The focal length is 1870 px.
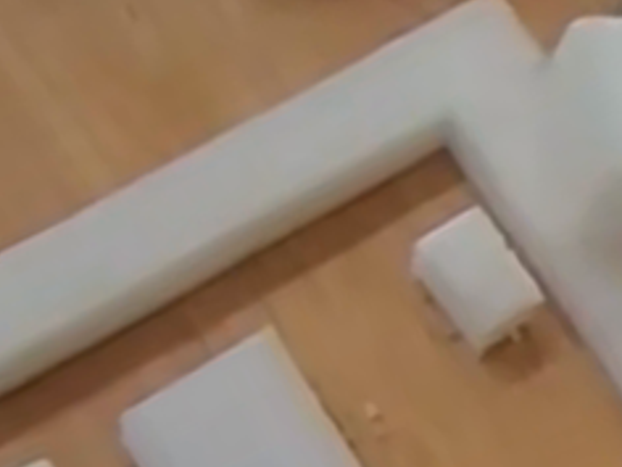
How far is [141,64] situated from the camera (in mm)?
620

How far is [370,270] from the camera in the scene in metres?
0.580

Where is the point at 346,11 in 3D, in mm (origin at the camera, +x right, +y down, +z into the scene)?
(12, -73, 623)

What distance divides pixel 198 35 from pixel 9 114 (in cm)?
6.8

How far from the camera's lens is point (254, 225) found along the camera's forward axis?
1.874 ft

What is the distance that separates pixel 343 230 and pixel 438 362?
53 mm

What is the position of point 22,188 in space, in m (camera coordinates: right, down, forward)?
(-0.093, -0.014, 0.604)

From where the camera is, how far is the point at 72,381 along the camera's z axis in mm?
564

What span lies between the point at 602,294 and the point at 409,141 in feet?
0.259

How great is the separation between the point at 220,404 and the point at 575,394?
112mm

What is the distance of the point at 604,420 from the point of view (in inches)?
22.23

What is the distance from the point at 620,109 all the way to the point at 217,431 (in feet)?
0.481

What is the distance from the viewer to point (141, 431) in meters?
0.534

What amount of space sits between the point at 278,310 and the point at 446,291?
52mm

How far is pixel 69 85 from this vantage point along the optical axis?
0.616 metres

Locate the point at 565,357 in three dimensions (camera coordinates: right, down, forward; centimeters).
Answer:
(7.8, 3.8, 57.1)

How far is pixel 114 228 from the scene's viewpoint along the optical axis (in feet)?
1.831

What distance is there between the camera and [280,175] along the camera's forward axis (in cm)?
56.8
